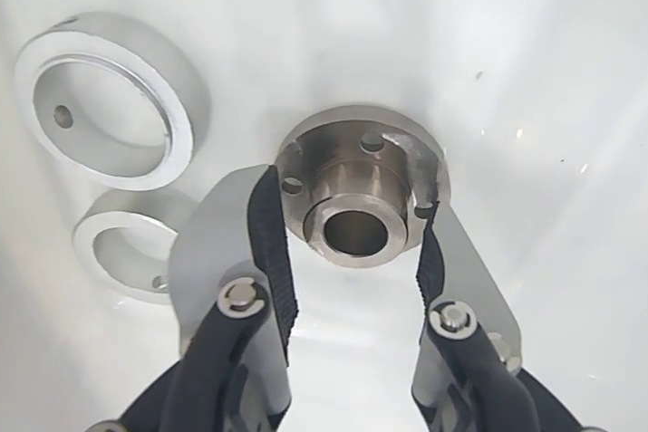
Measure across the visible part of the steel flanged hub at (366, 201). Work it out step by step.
Actual size ≈ 5.0 cm
Edges: (352, 106), (376, 267)
Size in the image = √((376 − 352)² + (267 − 106)²) = 163 px
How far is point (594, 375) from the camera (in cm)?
21.6
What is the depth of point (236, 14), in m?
0.108
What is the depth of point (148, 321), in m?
0.207
